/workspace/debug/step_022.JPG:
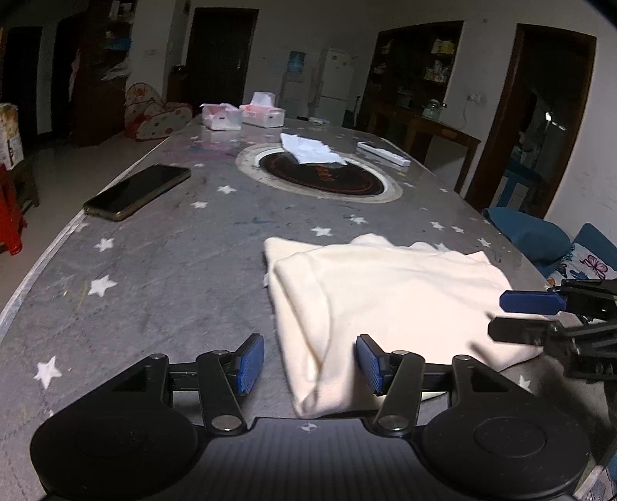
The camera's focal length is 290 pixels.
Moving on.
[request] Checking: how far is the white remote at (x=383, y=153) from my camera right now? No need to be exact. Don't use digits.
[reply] Seventy centimetres.
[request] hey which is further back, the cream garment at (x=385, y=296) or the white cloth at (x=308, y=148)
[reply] The white cloth.
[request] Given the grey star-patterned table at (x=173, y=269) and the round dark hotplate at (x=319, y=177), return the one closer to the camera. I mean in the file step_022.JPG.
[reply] The grey star-patterned table.
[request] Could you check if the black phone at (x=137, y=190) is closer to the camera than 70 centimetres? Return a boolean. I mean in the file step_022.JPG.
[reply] True
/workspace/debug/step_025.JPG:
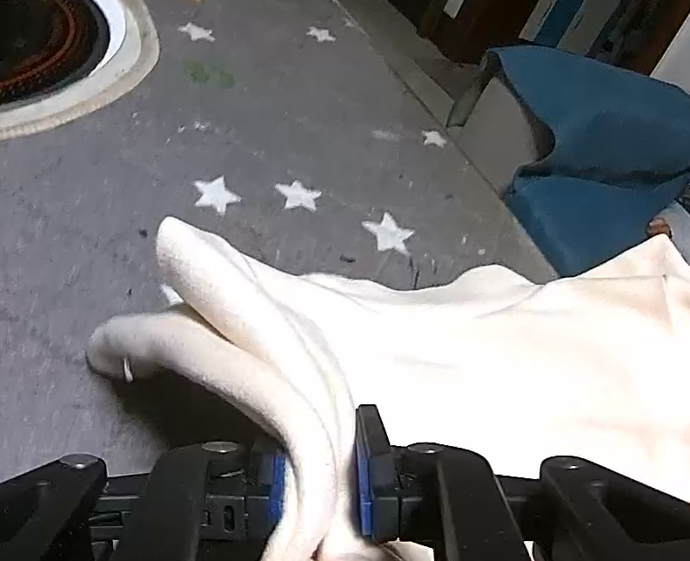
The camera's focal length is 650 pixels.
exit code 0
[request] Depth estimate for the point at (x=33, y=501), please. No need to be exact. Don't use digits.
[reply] Eight centimetres.
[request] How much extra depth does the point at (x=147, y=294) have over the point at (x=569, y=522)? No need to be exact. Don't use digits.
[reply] Seventeen centimetres.
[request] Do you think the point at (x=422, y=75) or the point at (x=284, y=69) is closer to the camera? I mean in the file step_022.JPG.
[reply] The point at (x=422, y=75).
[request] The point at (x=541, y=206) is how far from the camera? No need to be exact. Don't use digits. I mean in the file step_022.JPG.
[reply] One hundred fifty-two centimetres.
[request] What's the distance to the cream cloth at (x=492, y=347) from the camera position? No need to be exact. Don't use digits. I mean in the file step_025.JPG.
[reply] Twenty-one centimetres.
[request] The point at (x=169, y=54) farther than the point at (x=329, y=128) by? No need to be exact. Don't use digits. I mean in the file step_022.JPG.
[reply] One hundred eighty-one centimetres.
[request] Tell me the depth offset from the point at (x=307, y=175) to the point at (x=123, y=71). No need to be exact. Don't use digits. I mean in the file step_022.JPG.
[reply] Two hundred centimetres.
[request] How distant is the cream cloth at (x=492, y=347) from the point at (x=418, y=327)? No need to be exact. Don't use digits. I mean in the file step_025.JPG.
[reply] Three centimetres.
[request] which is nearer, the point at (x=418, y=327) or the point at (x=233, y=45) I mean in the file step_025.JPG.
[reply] The point at (x=418, y=327).
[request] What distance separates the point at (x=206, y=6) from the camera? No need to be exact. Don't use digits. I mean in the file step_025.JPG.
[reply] Forty-six centimetres.
